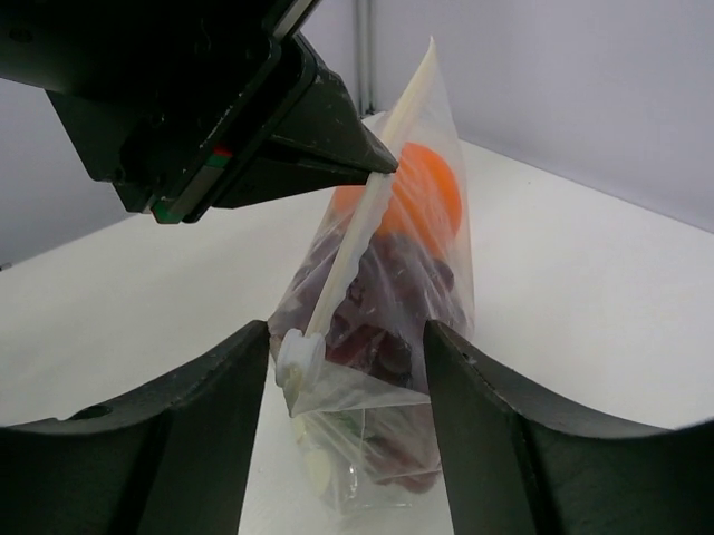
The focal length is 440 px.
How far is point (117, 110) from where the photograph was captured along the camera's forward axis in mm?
110

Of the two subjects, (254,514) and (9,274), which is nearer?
(254,514)

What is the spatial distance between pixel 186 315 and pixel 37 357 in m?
0.136

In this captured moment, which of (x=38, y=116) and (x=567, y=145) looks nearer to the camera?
(x=38, y=116)

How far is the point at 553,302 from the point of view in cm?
42.9

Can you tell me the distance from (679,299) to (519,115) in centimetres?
34.4

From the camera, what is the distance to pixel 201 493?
0.084 metres

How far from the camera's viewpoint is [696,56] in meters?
0.458

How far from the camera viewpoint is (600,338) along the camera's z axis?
1.288ft

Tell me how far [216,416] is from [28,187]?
61.2 cm

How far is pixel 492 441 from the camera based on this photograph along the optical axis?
0.263 feet

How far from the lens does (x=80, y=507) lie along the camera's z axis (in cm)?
5.3

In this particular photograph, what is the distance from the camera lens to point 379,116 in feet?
2.620

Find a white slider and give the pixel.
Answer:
[300,359]

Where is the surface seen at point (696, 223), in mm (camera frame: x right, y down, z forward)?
(422, -59, 536)

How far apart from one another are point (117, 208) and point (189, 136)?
24.13 inches

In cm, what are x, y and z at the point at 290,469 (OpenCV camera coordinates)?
(-4.8, 14.3, 31.2)

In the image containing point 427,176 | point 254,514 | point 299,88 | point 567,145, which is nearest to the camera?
point 299,88
